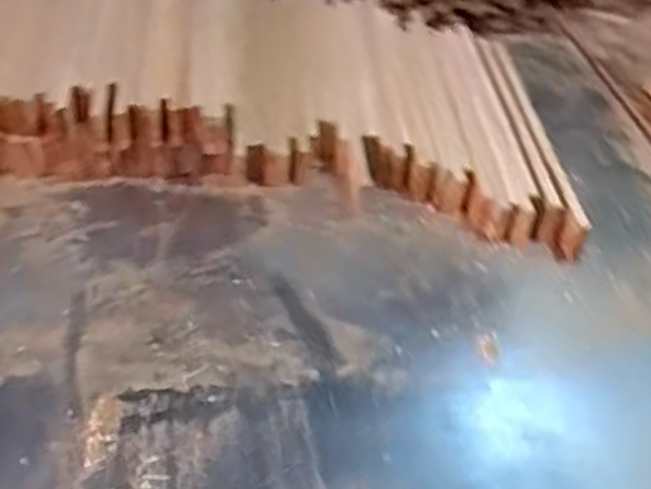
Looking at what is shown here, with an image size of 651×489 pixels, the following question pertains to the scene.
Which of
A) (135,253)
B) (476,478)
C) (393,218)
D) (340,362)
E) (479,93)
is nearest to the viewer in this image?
(476,478)

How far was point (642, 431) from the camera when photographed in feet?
2.871

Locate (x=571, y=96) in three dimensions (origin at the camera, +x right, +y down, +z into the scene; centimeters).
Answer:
(39.8, -24.0, 133.3)

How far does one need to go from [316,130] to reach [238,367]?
0.409m

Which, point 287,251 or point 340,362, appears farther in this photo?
point 287,251

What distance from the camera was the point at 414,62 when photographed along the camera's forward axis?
133.2cm

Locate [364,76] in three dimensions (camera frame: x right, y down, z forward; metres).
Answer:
(0.063, -0.275, 1.321)

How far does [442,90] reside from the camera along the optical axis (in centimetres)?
127.3

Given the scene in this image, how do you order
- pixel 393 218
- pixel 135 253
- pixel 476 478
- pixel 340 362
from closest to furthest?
pixel 476 478 < pixel 340 362 < pixel 135 253 < pixel 393 218

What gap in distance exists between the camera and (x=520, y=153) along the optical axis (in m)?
1.119

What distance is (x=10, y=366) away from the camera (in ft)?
2.778

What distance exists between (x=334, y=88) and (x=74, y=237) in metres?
0.503

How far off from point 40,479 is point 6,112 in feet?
1.631

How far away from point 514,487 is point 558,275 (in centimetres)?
32.5

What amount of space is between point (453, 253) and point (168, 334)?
0.381 m

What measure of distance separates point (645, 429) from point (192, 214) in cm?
59.2

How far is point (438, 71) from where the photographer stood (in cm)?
130.7

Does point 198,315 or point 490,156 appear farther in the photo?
point 490,156

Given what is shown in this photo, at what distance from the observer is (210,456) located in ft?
2.591

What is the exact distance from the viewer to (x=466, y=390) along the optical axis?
0.895 meters

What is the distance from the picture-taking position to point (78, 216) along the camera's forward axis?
1.050 m

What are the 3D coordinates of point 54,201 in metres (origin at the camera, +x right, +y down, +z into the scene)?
(-0.363, -0.058, 1.062)

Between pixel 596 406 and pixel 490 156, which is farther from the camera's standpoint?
pixel 490 156
